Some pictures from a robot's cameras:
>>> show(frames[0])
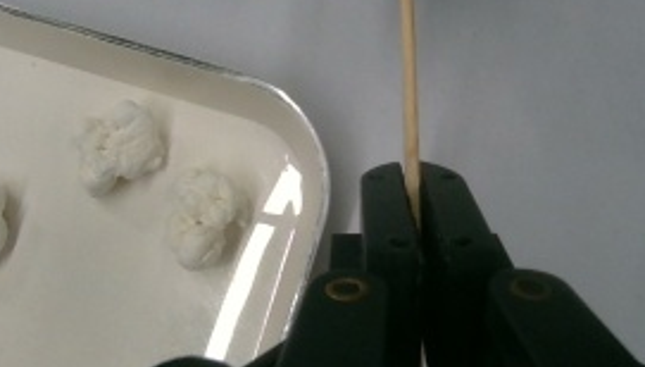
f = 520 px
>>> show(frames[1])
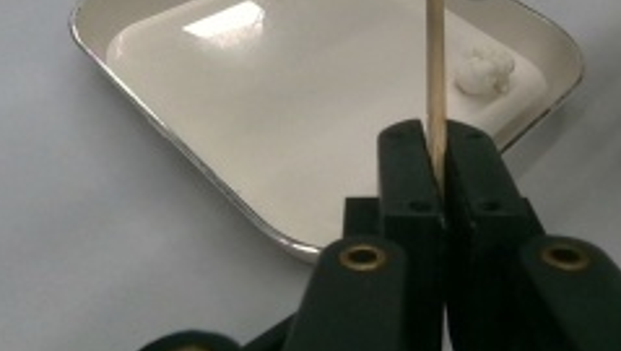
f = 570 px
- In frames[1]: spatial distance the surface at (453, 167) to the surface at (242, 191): 10.0 cm
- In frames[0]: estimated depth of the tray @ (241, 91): 13.8 cm
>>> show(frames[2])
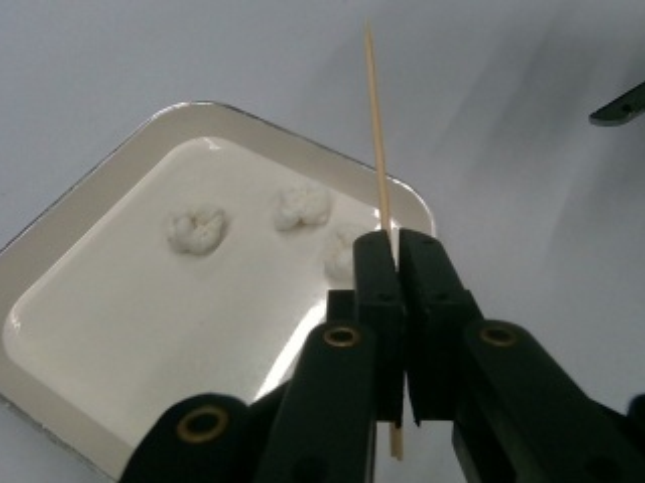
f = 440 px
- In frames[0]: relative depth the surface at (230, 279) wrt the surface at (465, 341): 7.0 cm
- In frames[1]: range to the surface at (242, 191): 17.9 cm
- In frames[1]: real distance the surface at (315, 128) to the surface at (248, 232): 4.7 cm
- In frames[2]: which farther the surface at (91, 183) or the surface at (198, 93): the surface at (198, 93)
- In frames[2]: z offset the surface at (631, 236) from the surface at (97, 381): 2.6 cm
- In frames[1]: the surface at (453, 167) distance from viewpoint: 9.0 cm
